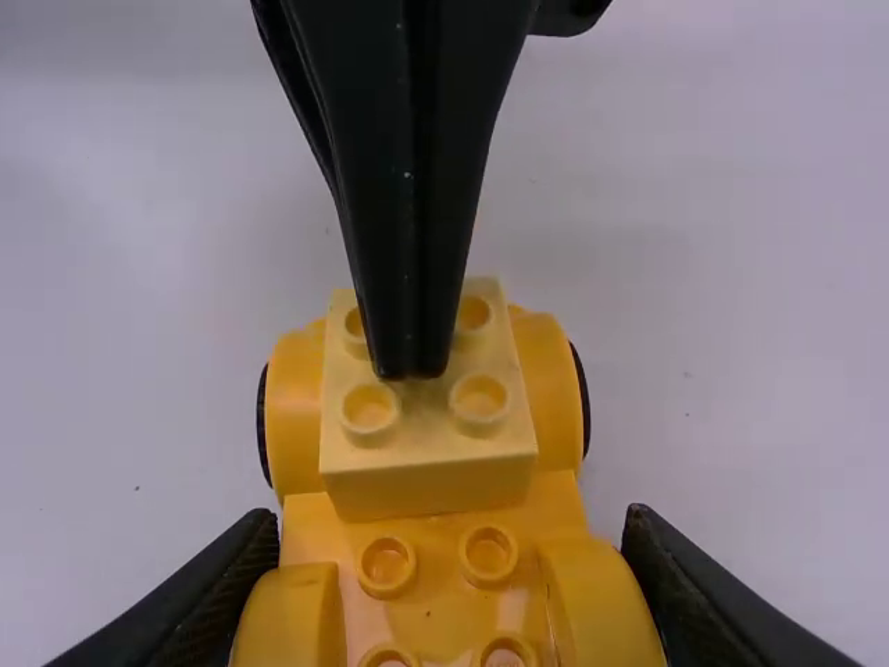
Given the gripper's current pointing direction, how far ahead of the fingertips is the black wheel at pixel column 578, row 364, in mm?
20 mm
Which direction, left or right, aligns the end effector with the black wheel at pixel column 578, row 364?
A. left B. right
B
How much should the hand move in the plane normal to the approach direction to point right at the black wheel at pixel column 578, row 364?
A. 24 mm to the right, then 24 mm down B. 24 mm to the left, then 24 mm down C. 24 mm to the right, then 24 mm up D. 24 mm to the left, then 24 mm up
C
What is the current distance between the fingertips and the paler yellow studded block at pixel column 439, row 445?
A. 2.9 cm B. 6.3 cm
A
